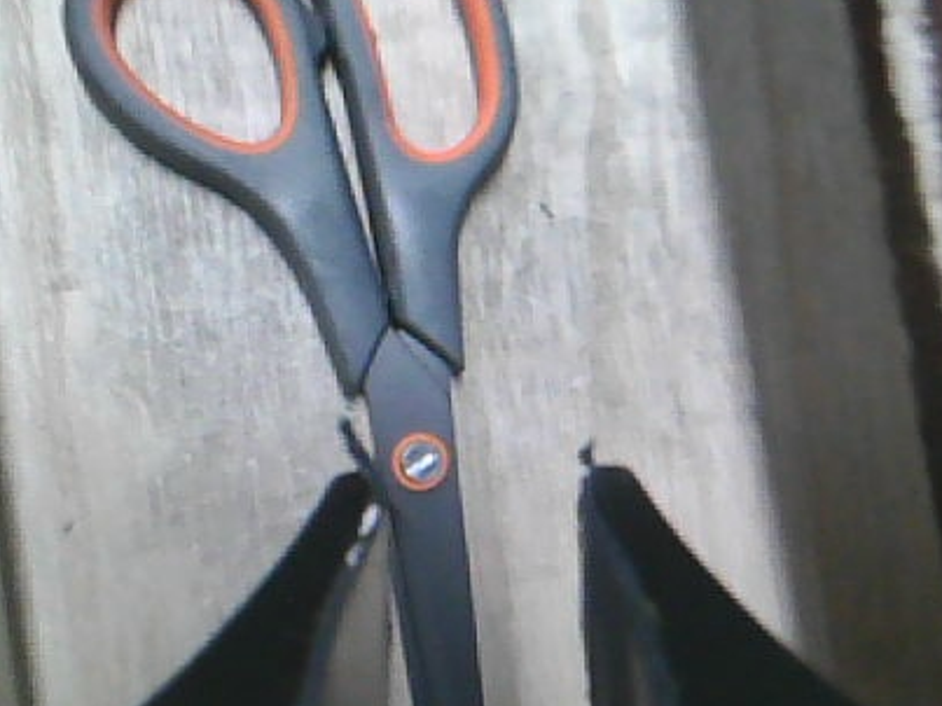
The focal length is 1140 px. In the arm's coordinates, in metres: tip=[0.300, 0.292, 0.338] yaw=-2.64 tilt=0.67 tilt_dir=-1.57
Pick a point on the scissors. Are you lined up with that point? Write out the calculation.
Scissors: at (382, 295)
Going straight down, the gripper lands at: (297, 534)
Gap right in the picture: about 0.012 m
Gap up in the picture: about 0.043 m
Picture right, in the arm's axes = (cos(yaw), sin(yaw)) = (cos(-2.64), sin(-2.64)) = (-0.877, -0.481)
Picture up, in the arm's axes = (-sin(yaw), cos(yaw)) = (0.481, -0.877)
Move = gap right * picture right + gap up * picture up = 0.012 * (-0.877, -0.481) + 0.043 * (0.481, -0.877) = (0.010, -0.043) m
New position = tip + move = (0.300, 0.292) + (0.010, -0.043) = (0.310, 0.249) m
Length of the move = sqrt(0.010^2 + (-0.043)^2) = 0.044 m
Lined up (within 0.02 m)? 0.044 >= 0.02, so no
